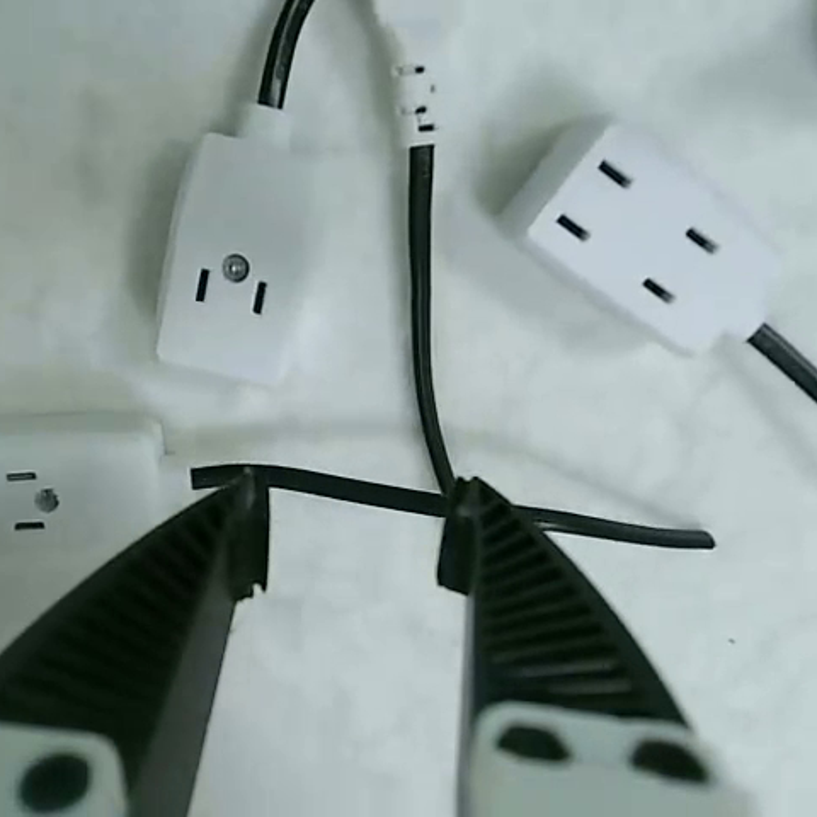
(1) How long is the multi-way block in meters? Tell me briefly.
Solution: Probably 0.057 m.
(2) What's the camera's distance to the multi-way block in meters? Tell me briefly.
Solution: Close to 0.152 m.
